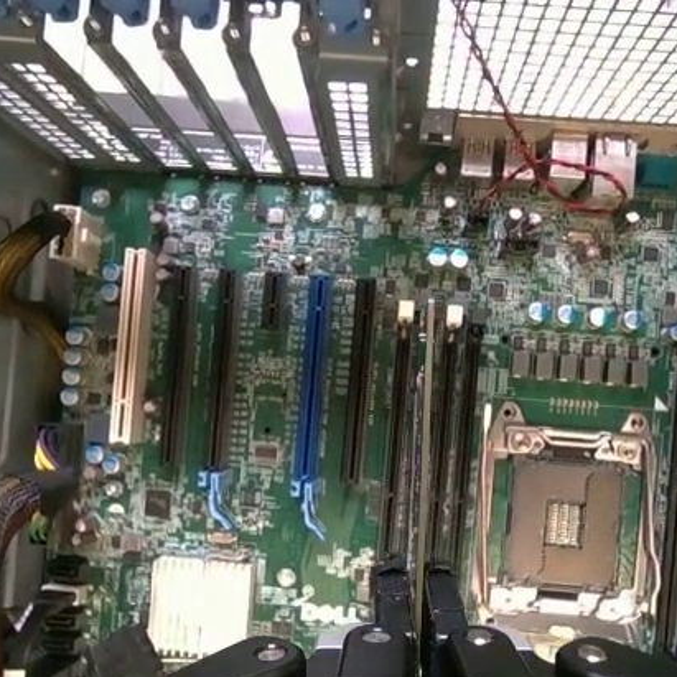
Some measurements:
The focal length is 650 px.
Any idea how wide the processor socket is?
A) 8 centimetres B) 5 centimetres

A

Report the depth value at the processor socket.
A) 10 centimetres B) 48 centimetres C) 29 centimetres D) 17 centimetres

C

